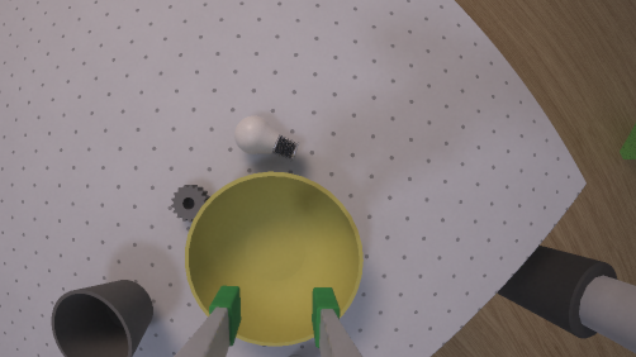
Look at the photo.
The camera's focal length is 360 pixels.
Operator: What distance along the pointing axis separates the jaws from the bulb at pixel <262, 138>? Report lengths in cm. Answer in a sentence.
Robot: The fingertips would draw even with the bulb at pixel <262, 138> after a forward move of 11.2cm.
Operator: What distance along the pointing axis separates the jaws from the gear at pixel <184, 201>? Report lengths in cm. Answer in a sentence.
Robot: The fingertips would draw even with the gear at pixel <184, 201> after a forward move of 12.4cm.
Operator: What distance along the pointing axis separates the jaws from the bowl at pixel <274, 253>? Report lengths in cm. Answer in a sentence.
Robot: The fingertips would draw even with the bowl at pixel <274, 253> after a forward move of 13.2cm.
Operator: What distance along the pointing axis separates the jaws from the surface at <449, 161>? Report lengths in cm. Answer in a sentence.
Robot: The fingertips would draw even with the surface at <449, 161> after a forward move of 13.9cm.
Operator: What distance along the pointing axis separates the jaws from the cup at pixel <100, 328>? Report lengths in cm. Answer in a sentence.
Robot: The fingertips would draw even with the cup at pixel <100, 328> after a forward move of 11.0cm.
